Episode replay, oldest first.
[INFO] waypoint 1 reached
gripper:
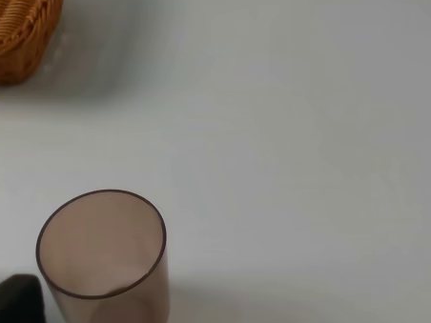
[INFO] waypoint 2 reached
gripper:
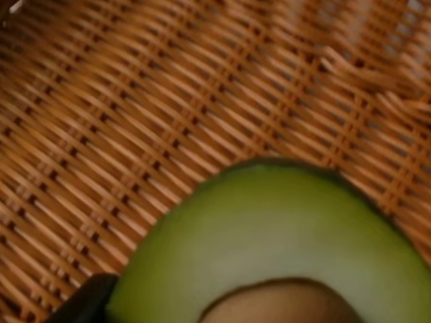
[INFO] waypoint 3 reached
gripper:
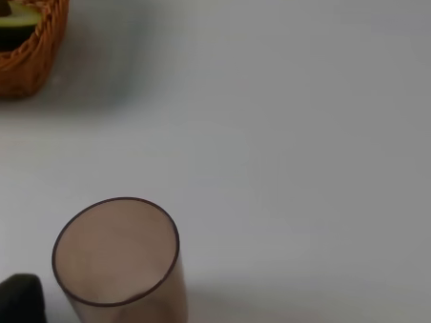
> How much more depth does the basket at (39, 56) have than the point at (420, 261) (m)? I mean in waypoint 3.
0.088
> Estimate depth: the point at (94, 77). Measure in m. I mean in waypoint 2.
0.225
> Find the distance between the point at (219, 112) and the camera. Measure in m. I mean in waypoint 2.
0.215
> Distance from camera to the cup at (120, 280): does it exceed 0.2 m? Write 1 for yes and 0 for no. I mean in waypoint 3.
1
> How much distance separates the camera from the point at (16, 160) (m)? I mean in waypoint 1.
0.474
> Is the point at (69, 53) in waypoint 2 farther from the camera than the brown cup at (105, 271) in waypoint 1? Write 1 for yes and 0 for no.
0
